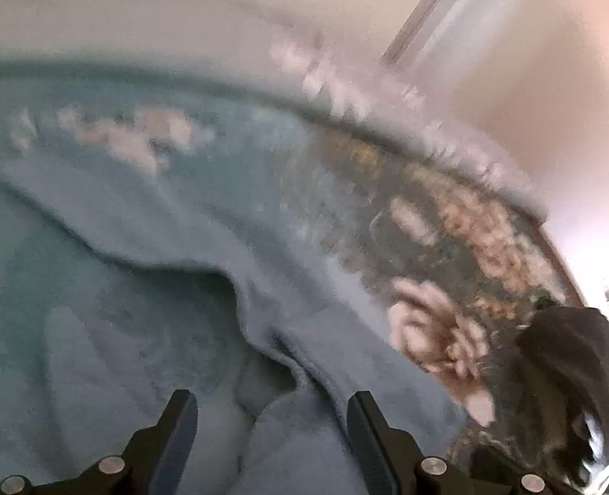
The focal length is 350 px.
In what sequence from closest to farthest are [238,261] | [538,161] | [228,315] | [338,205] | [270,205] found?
[228,315], [238,261], [270,205], [338,205], [538,161]

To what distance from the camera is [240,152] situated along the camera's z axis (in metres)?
0.383

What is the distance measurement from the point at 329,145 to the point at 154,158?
27.0 cm

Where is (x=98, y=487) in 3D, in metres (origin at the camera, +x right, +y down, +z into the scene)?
(-0.045, 0.052, 0.055)

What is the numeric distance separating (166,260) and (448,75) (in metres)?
3.231

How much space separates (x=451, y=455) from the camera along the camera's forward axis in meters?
0.229

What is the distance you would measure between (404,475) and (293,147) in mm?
420

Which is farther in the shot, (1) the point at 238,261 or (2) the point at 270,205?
(2) the point at 270,205

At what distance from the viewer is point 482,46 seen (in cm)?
235.6

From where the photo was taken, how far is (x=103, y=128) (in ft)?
1.034

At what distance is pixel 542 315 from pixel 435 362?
151 millimetres

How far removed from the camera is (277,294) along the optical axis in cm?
25.7

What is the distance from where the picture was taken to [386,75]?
100.4 centimetres

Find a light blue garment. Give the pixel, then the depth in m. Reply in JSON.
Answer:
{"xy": [169, 256], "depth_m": 0.239}

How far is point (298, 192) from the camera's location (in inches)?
14.82

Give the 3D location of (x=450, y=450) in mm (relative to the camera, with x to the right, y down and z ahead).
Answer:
(123, 156, 232)

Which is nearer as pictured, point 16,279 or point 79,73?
point 16,279

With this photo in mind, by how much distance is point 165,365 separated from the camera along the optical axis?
0.593 ft

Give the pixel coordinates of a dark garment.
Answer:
[578, 360]
